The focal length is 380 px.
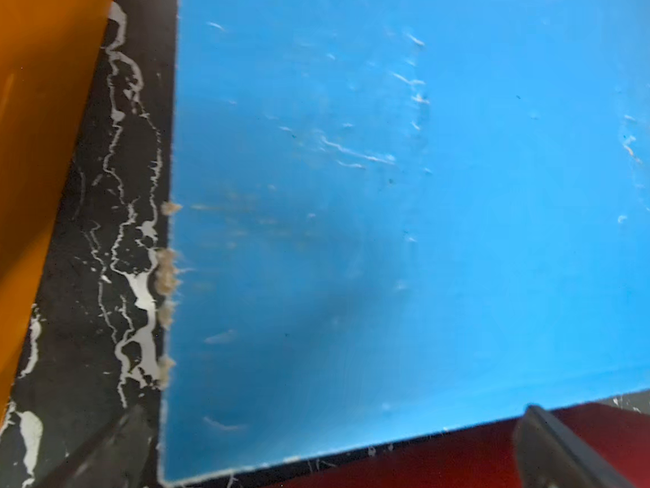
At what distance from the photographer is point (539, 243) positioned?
0.164m

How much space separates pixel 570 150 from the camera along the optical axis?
18.0 cm

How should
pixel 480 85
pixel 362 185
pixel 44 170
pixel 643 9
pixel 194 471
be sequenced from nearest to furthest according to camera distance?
pixel 194 471
pixel 362 185
pixel 480 85
pixel 44 170
pixel 643 9

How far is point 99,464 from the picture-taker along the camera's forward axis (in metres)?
0.079

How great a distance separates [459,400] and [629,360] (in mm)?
94

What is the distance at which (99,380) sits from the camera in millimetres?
210

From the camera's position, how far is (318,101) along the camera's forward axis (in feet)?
0.455

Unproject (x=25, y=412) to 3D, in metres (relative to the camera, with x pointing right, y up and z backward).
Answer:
(-0.147, -0.077, -0.199)

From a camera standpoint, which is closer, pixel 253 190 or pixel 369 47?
pixel 253 190

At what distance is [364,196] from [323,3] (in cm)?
7.5

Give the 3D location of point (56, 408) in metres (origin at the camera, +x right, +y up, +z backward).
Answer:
(-0.135, -0.077, -0.203)

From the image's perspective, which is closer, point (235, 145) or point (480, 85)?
point (235, 145)

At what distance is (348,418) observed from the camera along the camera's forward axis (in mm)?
126

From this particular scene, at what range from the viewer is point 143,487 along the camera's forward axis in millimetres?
209

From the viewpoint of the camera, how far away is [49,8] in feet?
0.528

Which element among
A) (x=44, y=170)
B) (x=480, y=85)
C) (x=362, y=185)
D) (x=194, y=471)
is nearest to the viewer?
(x=194, y=471)

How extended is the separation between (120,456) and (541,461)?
94 mm

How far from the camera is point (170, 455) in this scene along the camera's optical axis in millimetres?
109

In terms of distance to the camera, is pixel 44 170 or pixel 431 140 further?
pixel 44 170

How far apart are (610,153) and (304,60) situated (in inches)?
6.50

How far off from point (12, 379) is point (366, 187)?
194 mm

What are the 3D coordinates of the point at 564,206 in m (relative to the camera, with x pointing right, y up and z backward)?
(0.112, 0.017, -0.173)

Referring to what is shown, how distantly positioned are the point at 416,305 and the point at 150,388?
0.159m
